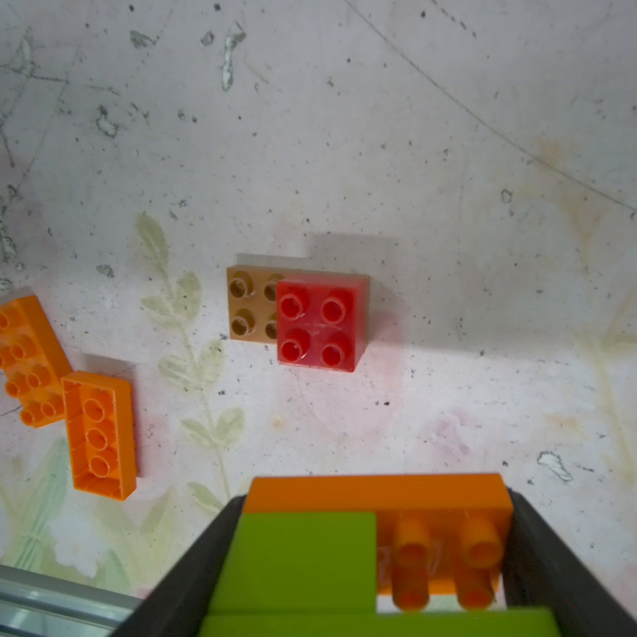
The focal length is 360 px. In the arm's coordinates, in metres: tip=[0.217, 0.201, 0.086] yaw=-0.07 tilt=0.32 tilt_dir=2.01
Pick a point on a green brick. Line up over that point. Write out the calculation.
Green brick: at (300, 560)
Spot straight below the gripper: (374, 515)
Gap right in the image ≈ -0.012 m
Gap up in the image ≈ 0.007 m (measured in the arm's xy plane; from this camera angle, the point appears below the landing spot)
Image right, in the arm's axes = (cos(yaw), sin(yaw)) = (cos(-0.07), sin(-0.07)) = (0.998, -0.070)
Image up, in the arm's axes = (-sin(yaw), cos(yaw)) = (0.070, 0.998)
Move = gap right · image right + gap up · image up = -0.012 · (0.998, -0.070) + 0.007 · (0.070, 0.998) = (-0.011, 0.008) m
Target = tip + move = (0.217, 0.201) + (-0.011, 0.008) = (0.206, 0.209) m
Distance to move = √((-0.011)² + 0.008²) = 0.014 m
Lined up before the move (within 0.02 m)? 0.014 < 0.02, so yes
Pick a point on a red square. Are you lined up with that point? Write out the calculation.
Red square: at (321, 301)
Spot straight below the gripper: (374, 515)
Gap right in the image ≈ -0.027 m
Gap up in the image ≈ 0.046 m
Image right, in the arm's axes = (cos(yaw), sin(yaw)) = (cos(-0.07), sin(-0.07)) = (0.998, -0.070)
Image up, in the arm's axes = (-sin(yaw), cos(yaw)) = (0.070, 0.998)
Move = gap right · image right + gap up · image up = -0.027 · (0.998, -0.070) + 0.046 · (0.070, 0.998) = (-0.024, 0.048) m
Target = tip + move = (0.217, 0.201) + (-0.024, 0.048) = (0.193, 0.249) m
Distance to move = √((-0.024)² + 0.048²) = 0.054 m
Lined up (within 0.02 m)? 0.054 ≥ 0.02, so no
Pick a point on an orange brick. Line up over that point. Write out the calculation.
Orange brick: at (99, 396)
Spot straight below the gripper: (374, 515)
Gap right in the image ≈ -0.155 m
Gap up in the image ≈ -0.008 m (measured in the arm's xy plane; from this camera angle, the point appears above the landing spot)
Image right, in the arm's axes = (cos(yaw), sin(yaw)) = (cos(-0.07), sin(-0.07)) = (0.998, -0.070)
Image up, in the arm's axes = (-sin(yaw), cos(yaw)) = (0.070, 0.998)
Move = gap right · image right + gap up · image up = -0.155 · (0.998, -0.070) + (-0.008) · (0.070, 0.998) = (-0.155, 0.003) m
Target = tip + move = (0.217, 0.201) + (-0.155, 0.003) = (0.062, 0.204) m
Distance to move = √((-0.155)² + 0.003²) = 0.155 m
Lined up before the move (within 0.02 m)? 0.155 ≥ 0.02, so no
